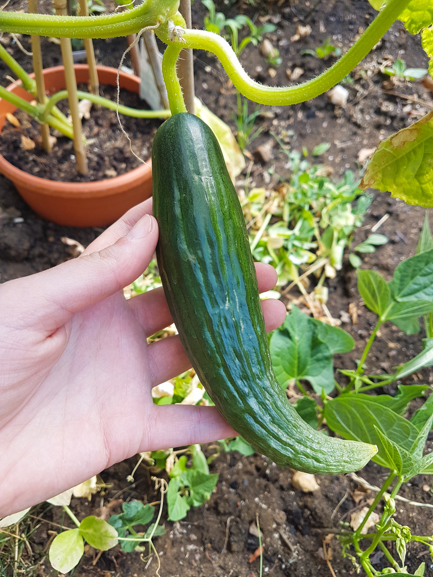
The estimated depth of the yellowing leaf located at [223, 140] from the camera is 0.505 meters.
The estimated depth of the dark green cucumber located at [227, 301] from the camera is 0.308 meters.
The estimated depth of the point at [420, 301] from the camera is 0.366 meters.
The estimated depth of the point at [251, 30] from the camera is 0.601 meters.
The estimated depth of the point at [66, 458] from the camera is 0.326 meters.
